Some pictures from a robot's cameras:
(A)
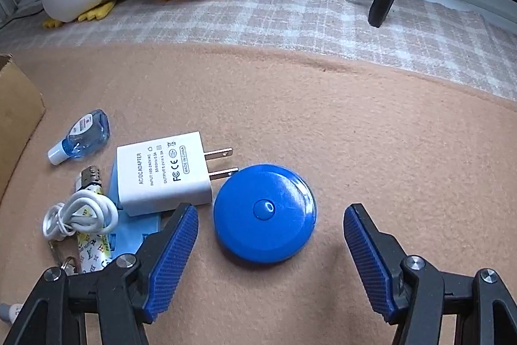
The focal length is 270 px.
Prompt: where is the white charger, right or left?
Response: left

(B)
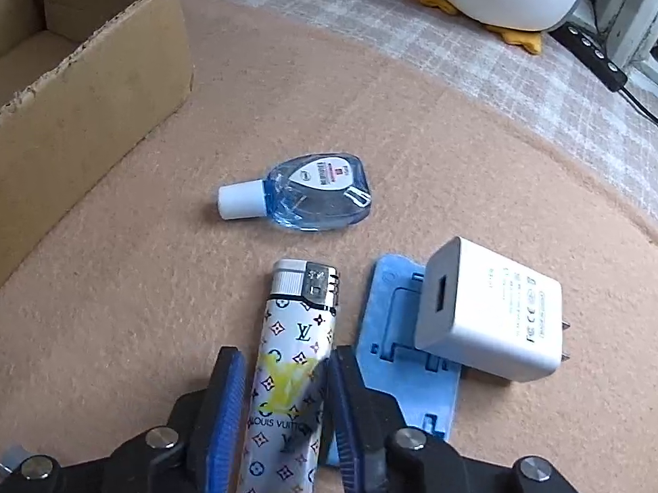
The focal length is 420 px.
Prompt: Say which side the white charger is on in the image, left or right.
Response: right

